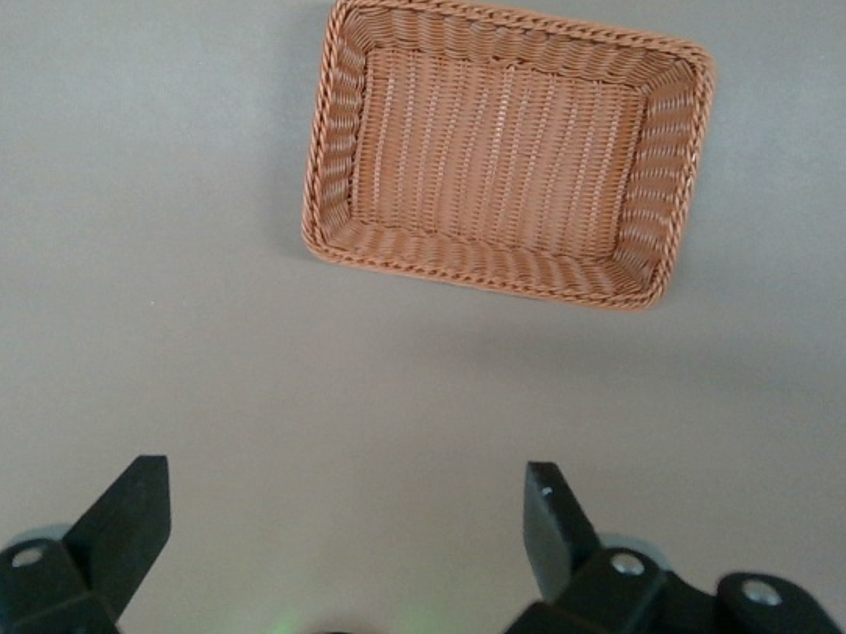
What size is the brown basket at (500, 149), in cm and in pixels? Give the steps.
True size ≈ 34.2 cm
Edges: (316, 117), (693, 182)
Apparent size = √((693 - 316)² + (182 - 117)²) = 383 px
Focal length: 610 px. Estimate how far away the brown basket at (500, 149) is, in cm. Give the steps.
Distance from the camera = focal length · true size / apparent size = 610 · 34.2 / 383 = 54.5 cm
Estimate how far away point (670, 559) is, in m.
0.67
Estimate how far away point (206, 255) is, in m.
0.62
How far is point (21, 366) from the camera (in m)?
0.65
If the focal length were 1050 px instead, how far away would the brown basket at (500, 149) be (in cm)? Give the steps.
Distance from the camera = focal length · true size / apparent size = 1050 · 34.2 / 383 = 93.8 cm
